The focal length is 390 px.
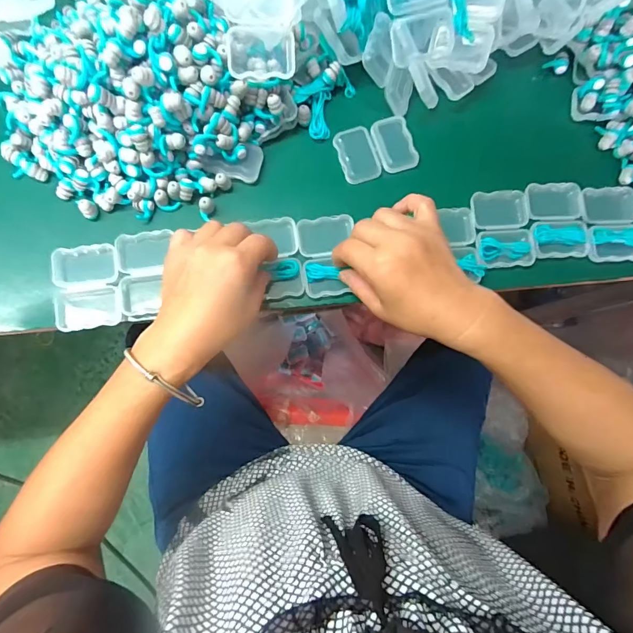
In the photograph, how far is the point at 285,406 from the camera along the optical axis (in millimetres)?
592

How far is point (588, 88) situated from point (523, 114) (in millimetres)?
60

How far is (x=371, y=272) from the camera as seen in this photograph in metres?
0.305

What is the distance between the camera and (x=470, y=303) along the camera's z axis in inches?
11.86

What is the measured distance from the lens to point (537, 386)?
12.09 inches

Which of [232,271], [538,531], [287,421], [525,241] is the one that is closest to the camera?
[232,271]

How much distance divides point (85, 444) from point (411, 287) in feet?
0.864

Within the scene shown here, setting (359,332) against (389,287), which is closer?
(389,287)

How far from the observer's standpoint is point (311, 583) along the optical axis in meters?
0.246

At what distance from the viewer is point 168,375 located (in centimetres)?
26.9

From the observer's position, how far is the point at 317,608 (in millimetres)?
226

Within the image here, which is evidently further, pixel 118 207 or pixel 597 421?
pixel 118 207

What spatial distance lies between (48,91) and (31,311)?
186 mm

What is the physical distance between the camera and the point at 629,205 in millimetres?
423

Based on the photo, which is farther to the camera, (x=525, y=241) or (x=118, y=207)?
(x=525, y=241)

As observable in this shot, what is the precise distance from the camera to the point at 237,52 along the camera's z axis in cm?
33.9

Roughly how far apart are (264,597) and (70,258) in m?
0.327

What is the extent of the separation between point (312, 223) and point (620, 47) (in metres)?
0.355

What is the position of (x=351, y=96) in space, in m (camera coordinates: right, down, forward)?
(0.035, -0.226, 0.419)

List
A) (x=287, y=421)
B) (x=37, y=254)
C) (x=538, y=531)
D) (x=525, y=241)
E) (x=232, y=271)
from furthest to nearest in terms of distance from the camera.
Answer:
1. (x=538, y=531)
2. (x=287, y=421)
3. (x=525, y=241)
4. (x=37, y=254)
5. (x=232, y=271)

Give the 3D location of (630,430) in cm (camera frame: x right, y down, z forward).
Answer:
(22.5, 8.3, 29.3)

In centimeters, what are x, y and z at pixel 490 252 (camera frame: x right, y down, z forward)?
(16.8, -6.2, 39.7)

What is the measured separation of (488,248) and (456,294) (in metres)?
0.123
